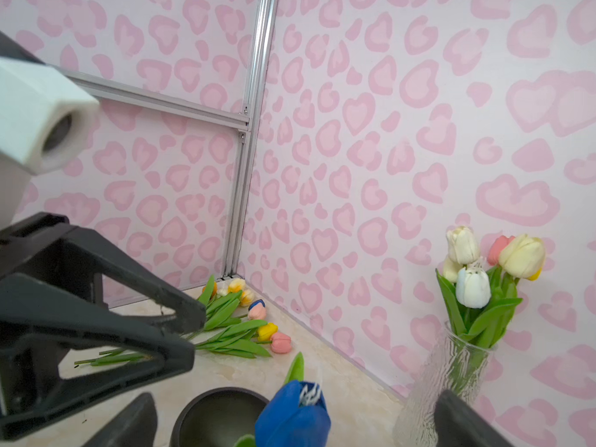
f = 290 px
1. If paint floods the photo upward from the bottom, does the blue tulip at [292, 427] stay clear of it longer than the yellow tulip at [520, 257]?
no
2. Seen from the wrist camera, should the robot steer its gripper right or left to retreat from the yellow tulip at [520, 257]?
left
3. If the black vase tows the yellow tulip at [520, 257] behind it, which way is the pair heading in the image, right or left?
left
4. In the OpenGL convention, where the camera looks down the negative z axis, which object has the more negative z value, the yellow tulip at [520, 257] or the black vase?
the yellow tulip
